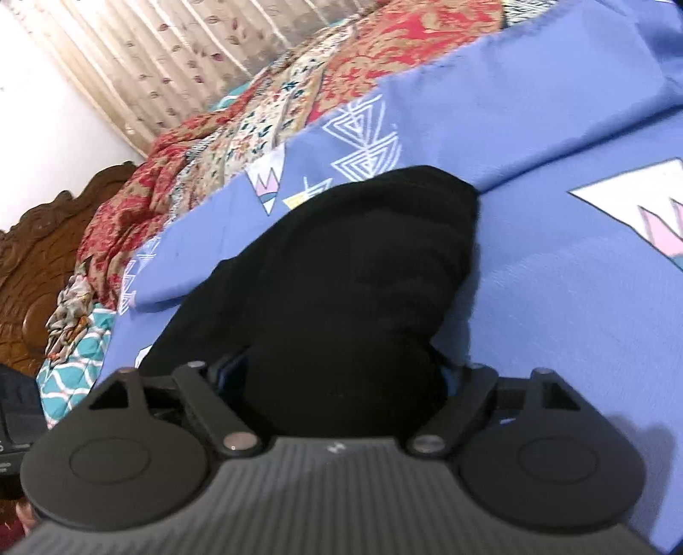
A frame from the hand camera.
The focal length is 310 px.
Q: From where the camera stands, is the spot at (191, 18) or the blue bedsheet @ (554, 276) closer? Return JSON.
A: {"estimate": "blue bedsheet @ (554, 276)"}
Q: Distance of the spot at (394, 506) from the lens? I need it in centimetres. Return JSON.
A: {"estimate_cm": 4.0}
